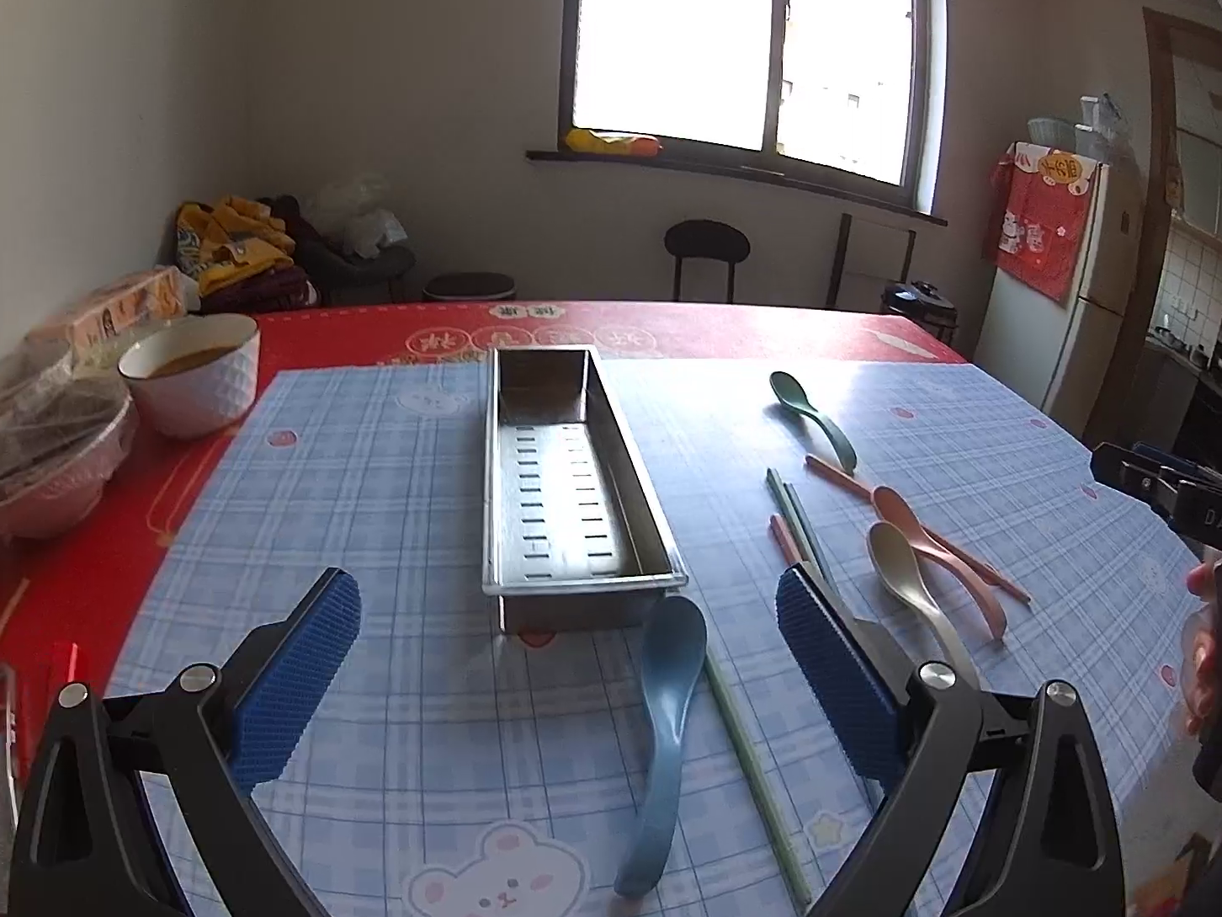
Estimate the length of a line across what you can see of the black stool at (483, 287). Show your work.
True span ≈ 23.0 cm
Edge pixels: (424, 287), (515, 287)
Apparent span = 515 − 424 = 91 px
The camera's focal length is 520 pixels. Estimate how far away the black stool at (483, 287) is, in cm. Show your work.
Depth = focal length × true span ÷ apparent span = 520 × 23.0 ÷ 91 = 131.4 cm
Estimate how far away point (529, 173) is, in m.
1.260
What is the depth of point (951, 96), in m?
1.229
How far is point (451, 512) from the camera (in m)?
0.327
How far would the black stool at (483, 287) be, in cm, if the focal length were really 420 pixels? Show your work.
Depth = focal length × true span ÷ apparent span = 420 × 23.0 ÷ 91 = 106.2 cm
